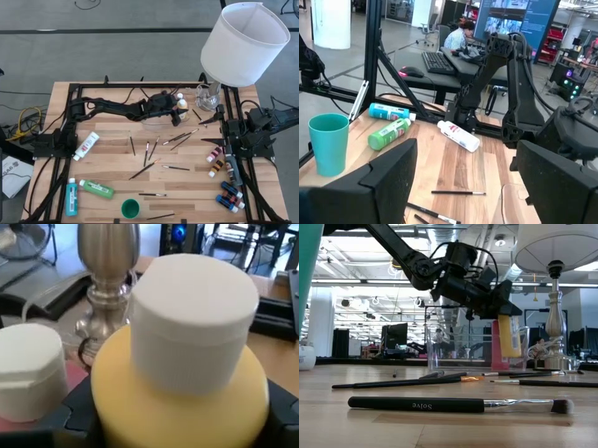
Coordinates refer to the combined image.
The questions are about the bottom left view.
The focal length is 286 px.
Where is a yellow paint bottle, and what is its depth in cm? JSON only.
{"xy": [178, 410], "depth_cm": 6.6}
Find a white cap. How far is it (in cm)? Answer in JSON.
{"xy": [191, 318], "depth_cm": 5.2}
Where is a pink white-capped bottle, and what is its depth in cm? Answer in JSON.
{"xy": [19, 380], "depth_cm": 9.0}
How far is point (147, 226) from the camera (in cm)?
318.7
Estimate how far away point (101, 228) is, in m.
0.239
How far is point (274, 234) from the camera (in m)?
2.231
